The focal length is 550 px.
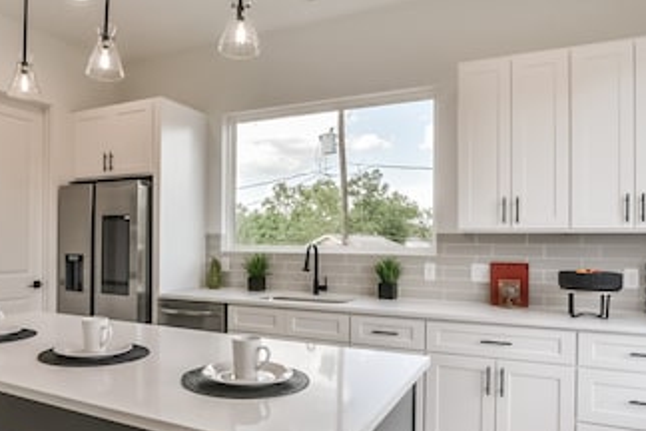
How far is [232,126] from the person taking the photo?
4527 mm

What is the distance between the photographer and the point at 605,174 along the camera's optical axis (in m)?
3.15

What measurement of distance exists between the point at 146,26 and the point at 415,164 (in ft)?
7.57

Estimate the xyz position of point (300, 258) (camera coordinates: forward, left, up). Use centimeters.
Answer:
(421, 20, -33)

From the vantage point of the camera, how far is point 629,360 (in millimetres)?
2836

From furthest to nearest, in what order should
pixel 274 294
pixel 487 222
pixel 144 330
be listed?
1. pixel 274 294
2. pixel 487 222
3. pixel 144 330

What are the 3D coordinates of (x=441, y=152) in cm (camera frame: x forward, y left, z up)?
(385, -77, 42)

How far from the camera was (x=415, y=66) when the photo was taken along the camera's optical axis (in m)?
3.93

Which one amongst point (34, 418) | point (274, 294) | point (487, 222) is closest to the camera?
point (34, 418)

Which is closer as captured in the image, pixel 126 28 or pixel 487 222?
pixel 487 222

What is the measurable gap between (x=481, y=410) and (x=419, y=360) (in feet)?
4.84

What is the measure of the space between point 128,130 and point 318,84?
1.49 m

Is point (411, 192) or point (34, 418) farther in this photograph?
point (411, 192)

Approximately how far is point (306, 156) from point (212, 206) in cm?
90

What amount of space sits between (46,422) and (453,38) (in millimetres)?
3310

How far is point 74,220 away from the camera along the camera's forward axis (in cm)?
421

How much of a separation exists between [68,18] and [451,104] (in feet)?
9.42

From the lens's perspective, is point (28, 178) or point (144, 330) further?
point (28, 178)

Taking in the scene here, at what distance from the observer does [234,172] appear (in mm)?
4536

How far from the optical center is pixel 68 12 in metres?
3.90

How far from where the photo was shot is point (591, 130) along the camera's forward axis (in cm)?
317

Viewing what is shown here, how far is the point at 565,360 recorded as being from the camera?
2938 millimetres

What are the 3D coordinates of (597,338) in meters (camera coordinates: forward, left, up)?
(2.90, -1.33, -0.61)
